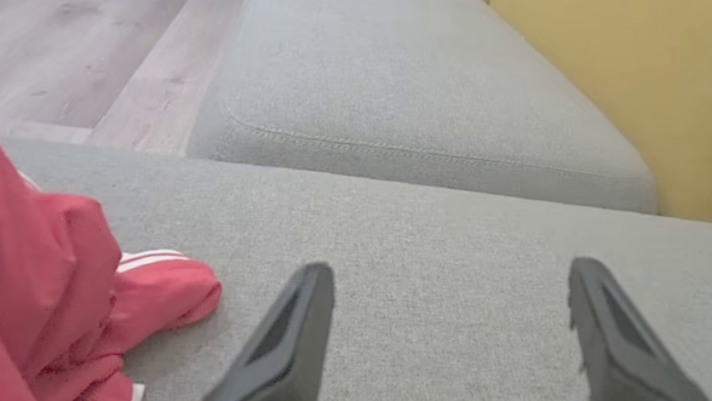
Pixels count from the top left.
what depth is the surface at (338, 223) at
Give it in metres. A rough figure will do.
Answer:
About 0.40 metres.
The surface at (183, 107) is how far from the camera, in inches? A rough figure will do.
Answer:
About 56 inches.
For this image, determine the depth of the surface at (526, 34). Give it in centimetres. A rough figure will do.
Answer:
About 129 centimetres.
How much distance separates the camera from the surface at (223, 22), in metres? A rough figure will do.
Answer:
About 2.08 metres.
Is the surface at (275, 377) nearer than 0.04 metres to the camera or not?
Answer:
No.
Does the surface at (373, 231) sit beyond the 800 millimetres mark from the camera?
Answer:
No.
